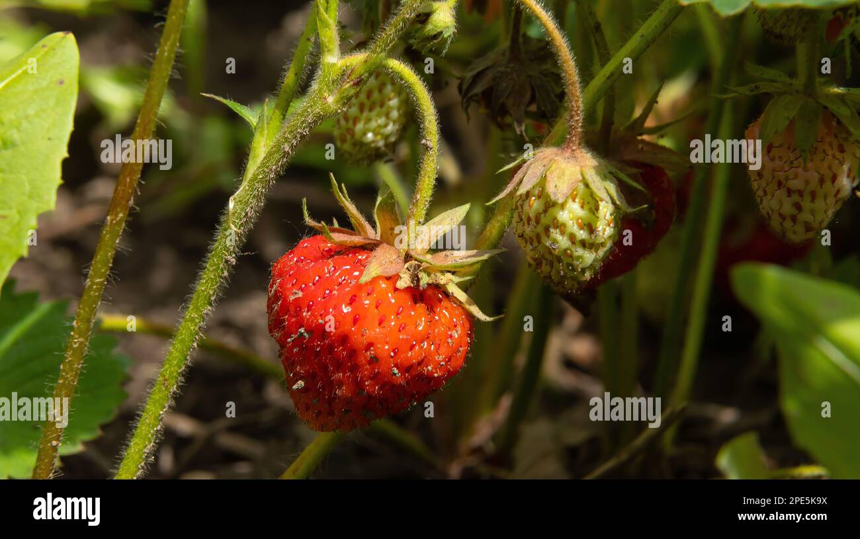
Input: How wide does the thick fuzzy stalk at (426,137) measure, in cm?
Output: 0.2 cm
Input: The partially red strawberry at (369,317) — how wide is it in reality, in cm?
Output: 2.8 cm
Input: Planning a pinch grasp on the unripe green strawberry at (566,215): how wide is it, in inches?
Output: 0.5 in
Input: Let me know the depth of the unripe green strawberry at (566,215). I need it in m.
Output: 0.173 m
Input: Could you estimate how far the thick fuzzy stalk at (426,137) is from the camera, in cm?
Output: 18.0 cm
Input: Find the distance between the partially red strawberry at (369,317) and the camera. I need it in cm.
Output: 17.7 cm
